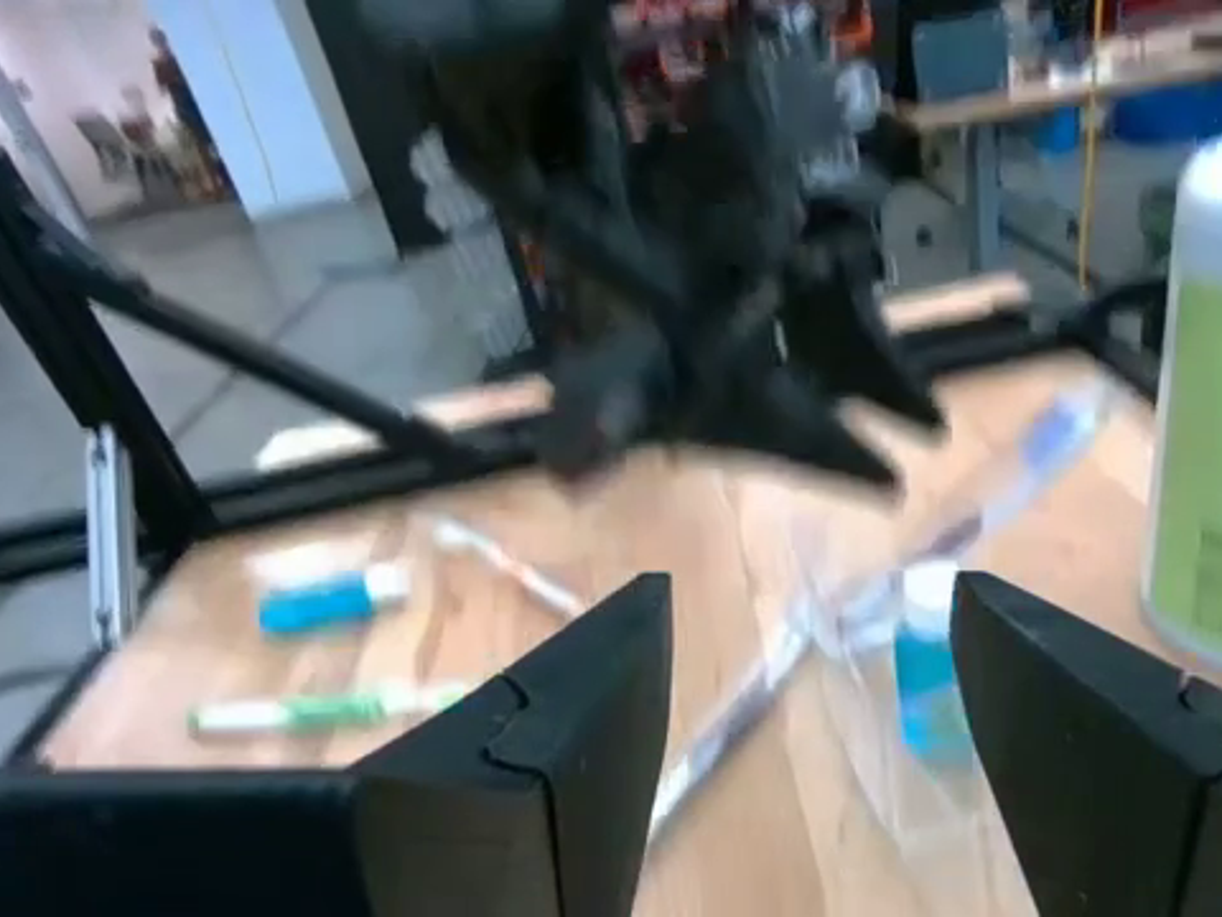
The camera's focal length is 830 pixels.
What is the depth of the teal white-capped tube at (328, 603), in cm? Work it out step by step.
Physical span ≈ 9.4 cm
Edge pixels: (260, 621), (407, 583)
Apparent span = √((407 - 260)² + (621 - 583)²) = 152 px
Depth = focal length · physical span / apparent span = 830 · 9.4 / 152 = 51.3 cm
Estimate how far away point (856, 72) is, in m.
2.016
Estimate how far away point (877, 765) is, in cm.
36.0
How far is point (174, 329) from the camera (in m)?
0.561
